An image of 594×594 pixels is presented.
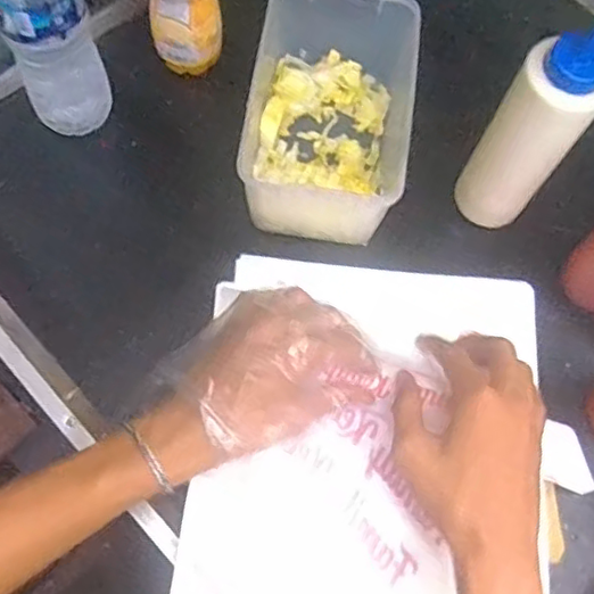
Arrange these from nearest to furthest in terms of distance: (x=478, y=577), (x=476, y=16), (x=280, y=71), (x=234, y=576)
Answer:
(x=478, y=577) < (x=234, y=576) < (x=280, y=71) < (x=476, y=16)

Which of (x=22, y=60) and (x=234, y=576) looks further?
(x=22, y=60)

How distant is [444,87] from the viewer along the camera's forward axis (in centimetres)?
78.0

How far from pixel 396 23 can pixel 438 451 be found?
1.158 ft

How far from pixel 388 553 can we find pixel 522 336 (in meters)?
0.203

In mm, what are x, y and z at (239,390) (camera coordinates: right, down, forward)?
(-37, 60, 435)

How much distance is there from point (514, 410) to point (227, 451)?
0.186 meters

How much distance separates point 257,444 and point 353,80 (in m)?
0.344

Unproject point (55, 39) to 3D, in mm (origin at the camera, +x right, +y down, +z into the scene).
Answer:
(-179, -190, 504)

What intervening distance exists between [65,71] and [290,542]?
42.1 centimetres

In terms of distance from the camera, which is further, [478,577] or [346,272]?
[346,272]

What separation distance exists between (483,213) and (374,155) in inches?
4.25

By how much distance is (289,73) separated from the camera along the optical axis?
0.605m

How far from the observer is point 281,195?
504 mm

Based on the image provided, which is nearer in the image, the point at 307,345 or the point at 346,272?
the point at 307,345

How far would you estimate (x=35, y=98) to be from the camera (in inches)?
22.44

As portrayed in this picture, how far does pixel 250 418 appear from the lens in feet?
1.449

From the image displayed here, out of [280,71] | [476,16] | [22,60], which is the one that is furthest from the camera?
[476,16]

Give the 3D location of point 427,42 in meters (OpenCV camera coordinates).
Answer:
(0.147, -0.288, 0.770)

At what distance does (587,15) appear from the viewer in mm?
688

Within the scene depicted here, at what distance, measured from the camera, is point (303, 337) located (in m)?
0.438

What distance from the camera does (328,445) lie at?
0.516 metres

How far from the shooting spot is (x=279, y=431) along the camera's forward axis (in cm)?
45.2
